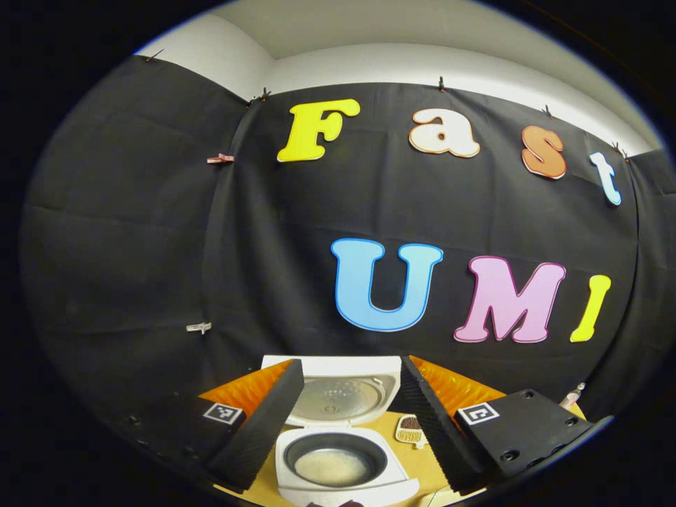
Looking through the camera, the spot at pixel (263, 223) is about 0.747m away.
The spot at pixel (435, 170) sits 0.594m from the camera.
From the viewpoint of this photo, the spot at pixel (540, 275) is 0.464m away.
